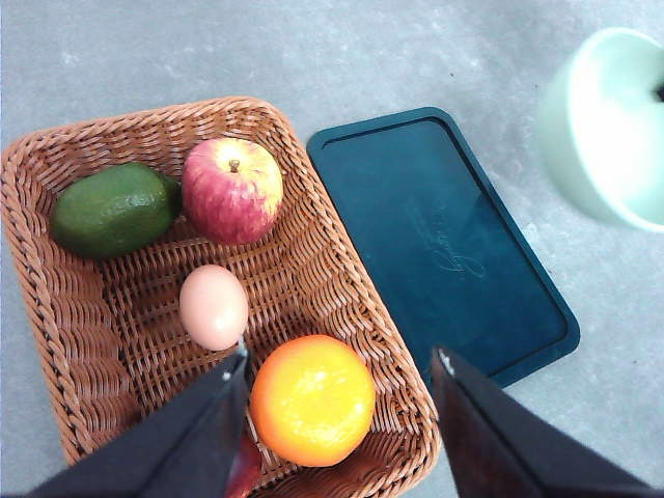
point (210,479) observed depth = 95 mm
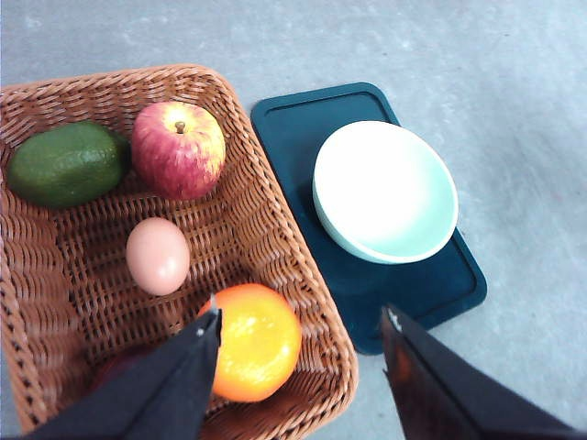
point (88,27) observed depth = 413 mm
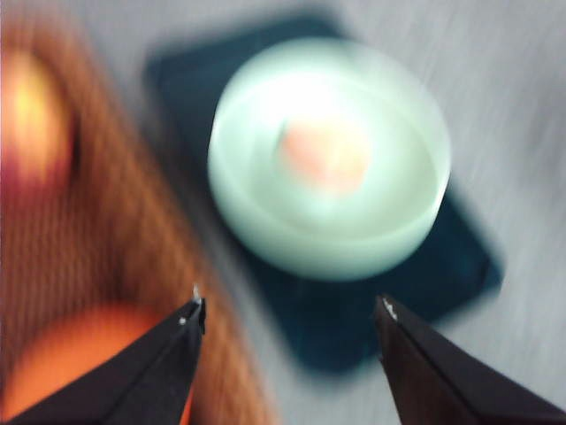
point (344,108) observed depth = 286 mm
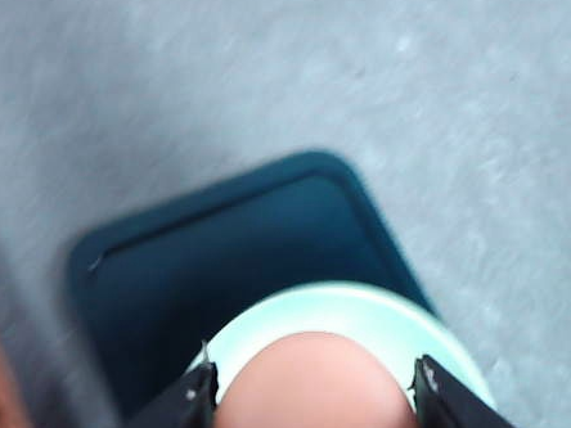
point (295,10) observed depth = 383 mm
